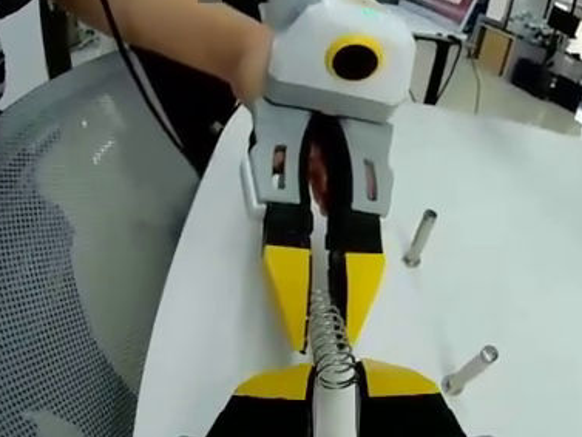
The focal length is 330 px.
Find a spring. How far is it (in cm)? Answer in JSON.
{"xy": [334, 359], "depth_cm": 12.5}
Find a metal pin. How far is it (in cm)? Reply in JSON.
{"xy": [412, 257], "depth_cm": 28.5}
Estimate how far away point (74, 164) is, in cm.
20.2
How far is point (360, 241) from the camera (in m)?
0.163
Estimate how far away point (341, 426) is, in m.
0.179
